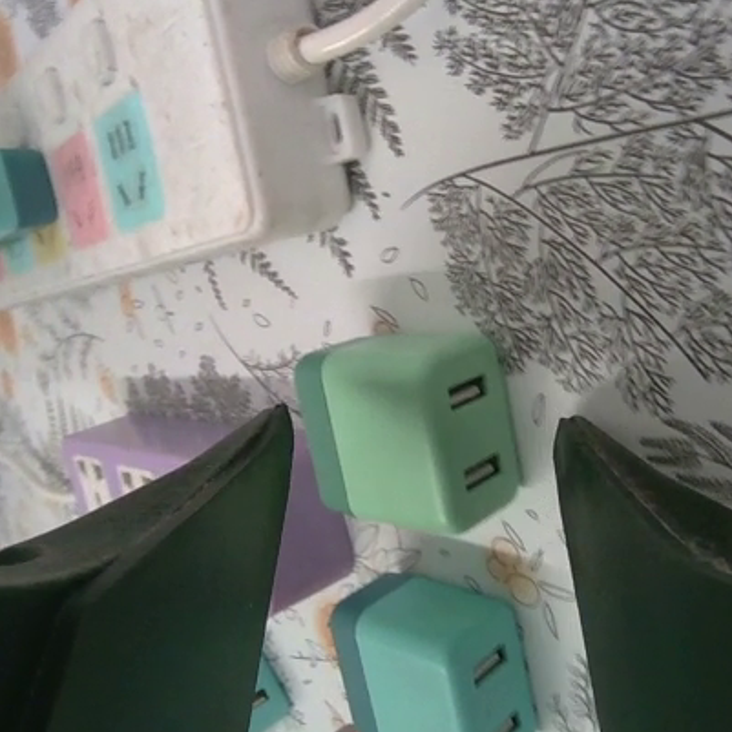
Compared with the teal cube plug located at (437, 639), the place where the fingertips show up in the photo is higher.
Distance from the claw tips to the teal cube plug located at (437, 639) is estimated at 0.053 m.
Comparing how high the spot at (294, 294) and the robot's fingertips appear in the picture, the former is higher.
